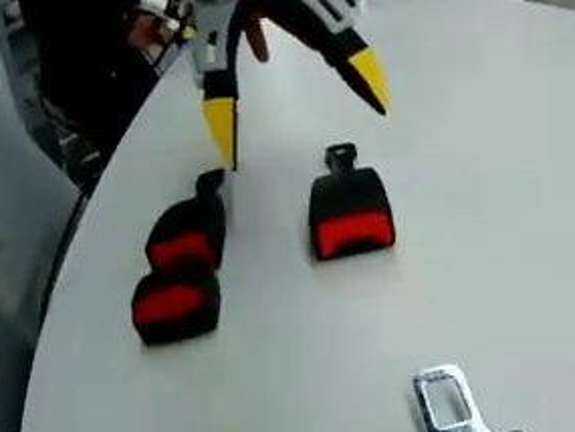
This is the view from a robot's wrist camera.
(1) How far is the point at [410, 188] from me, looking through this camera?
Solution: It's 307 mm away.
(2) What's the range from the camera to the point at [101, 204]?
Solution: Roughly 436 mm from the viewpoint.
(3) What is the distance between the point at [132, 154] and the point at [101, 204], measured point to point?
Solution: I get 124 mm.
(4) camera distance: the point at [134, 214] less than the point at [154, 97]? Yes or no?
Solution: Yes
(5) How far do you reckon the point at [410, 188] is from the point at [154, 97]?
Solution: Approximately 647 mm.
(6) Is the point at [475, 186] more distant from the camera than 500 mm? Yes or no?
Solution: No
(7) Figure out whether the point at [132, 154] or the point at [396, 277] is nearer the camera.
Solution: Closer: the point at [396, 277]
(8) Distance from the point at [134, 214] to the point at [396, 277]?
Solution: It comes to 265 mm.
